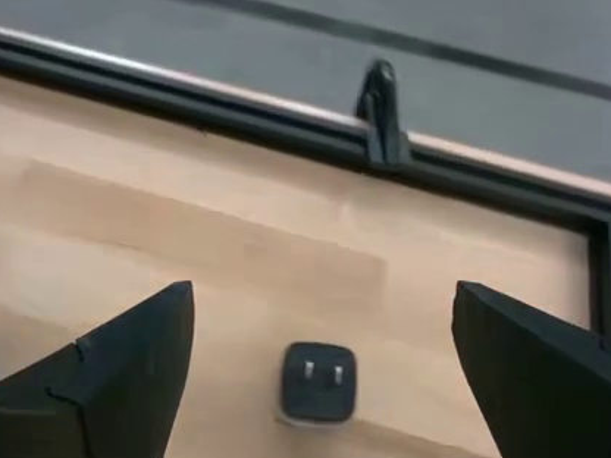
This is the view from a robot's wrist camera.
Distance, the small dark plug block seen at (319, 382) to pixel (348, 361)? The 3D distance between the small dark plug block seen at (319, 382) and pixel (348, 361) comes to 1.5 cm.
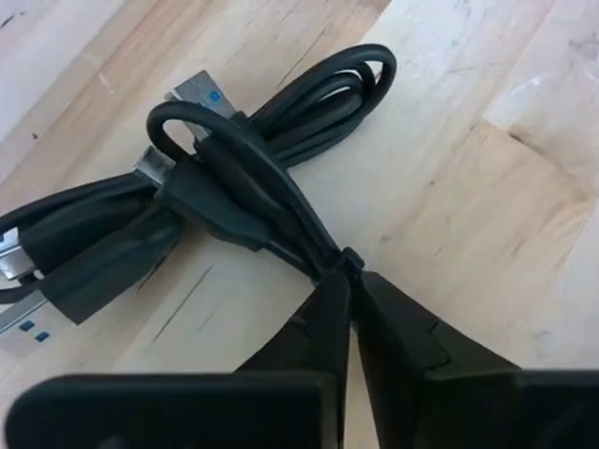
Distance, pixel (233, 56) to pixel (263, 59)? The 3D distance between pixel (233, 56) and pixel (263, 59) comes to 0.9 cm.
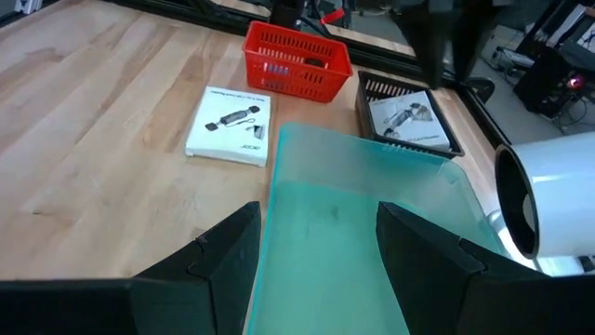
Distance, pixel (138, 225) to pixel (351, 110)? The 3D distance between pixel (138, 225) and pixel (351, 110) comes to 32.5 cm.
